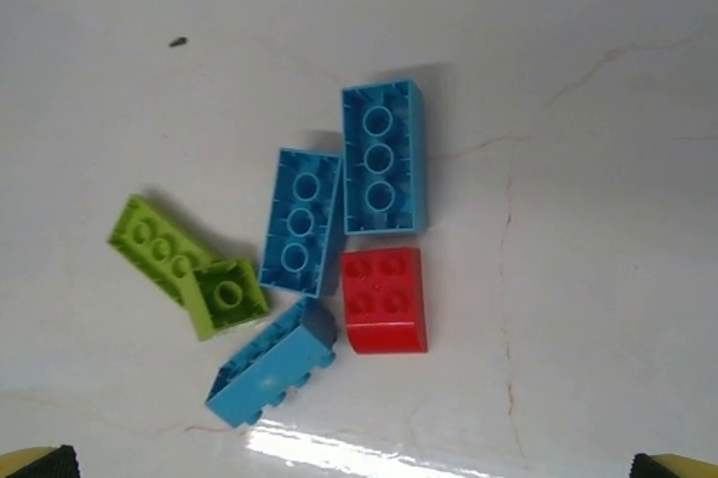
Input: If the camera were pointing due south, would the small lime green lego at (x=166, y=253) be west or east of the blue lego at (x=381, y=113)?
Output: East.
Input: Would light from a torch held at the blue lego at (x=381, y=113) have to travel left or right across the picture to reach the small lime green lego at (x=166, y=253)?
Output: Left.
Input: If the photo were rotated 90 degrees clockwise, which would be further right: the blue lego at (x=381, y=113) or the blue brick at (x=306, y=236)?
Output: The blue lego.
